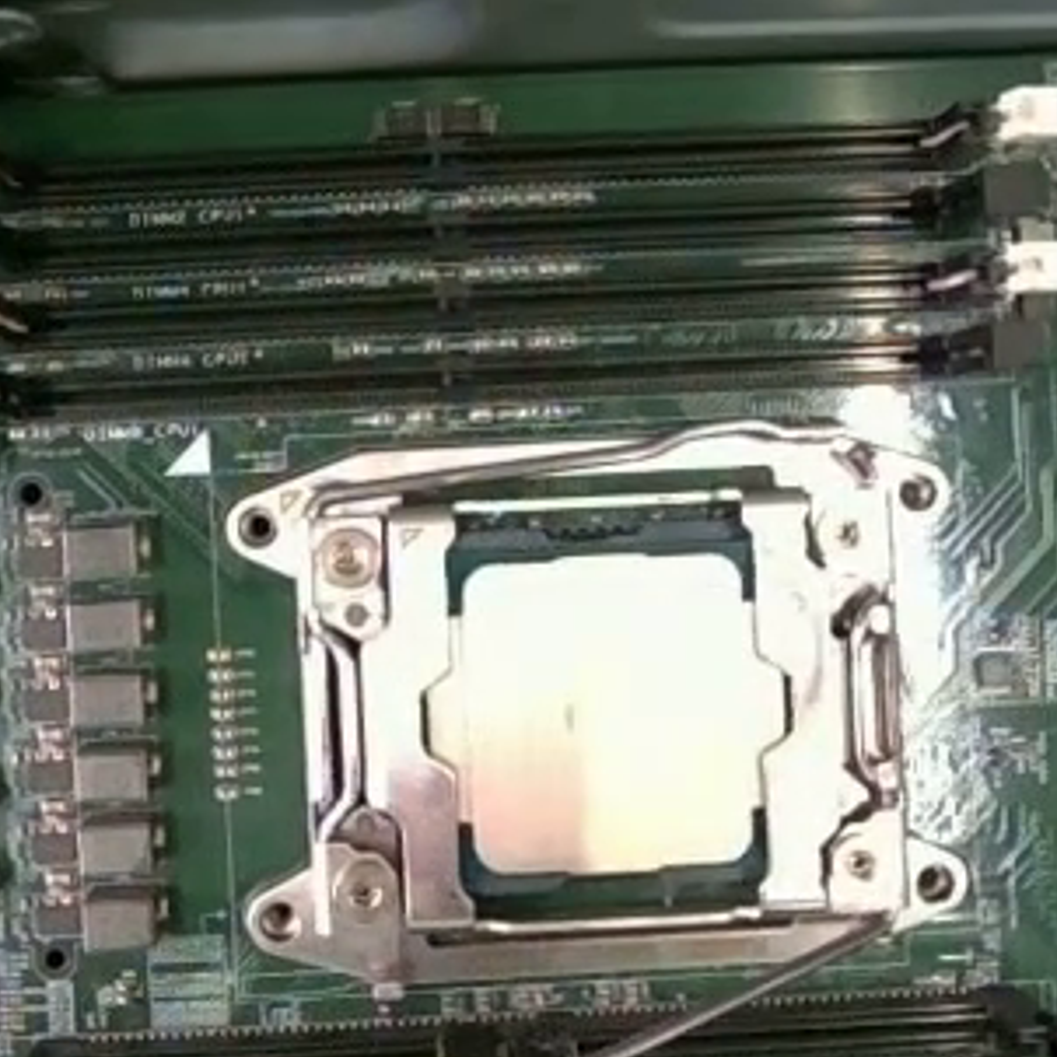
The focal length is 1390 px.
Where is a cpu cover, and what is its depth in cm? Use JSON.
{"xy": [379, 708], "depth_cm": 19.2}
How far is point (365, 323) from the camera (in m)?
0.196
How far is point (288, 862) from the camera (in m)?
0.197
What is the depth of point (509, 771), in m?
0.190
